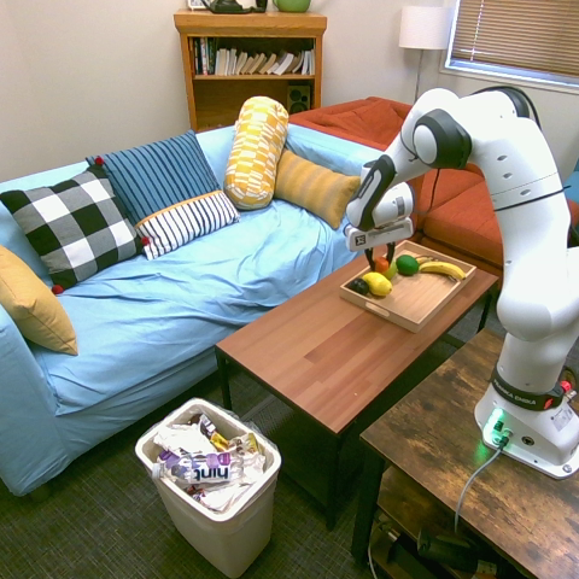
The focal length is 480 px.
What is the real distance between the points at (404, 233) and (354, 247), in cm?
15.6
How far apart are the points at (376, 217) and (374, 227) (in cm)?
2.8
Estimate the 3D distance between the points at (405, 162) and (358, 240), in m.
0.380
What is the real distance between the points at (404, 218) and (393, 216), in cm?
15.4
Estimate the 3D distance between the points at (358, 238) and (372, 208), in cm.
23.5
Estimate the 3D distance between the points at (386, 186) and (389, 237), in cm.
33.4
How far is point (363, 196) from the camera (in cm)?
114.6
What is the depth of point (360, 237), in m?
1.368
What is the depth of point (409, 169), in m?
1.029
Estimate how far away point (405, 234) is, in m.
1.399
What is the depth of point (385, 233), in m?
1.380
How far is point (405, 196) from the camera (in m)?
1.202
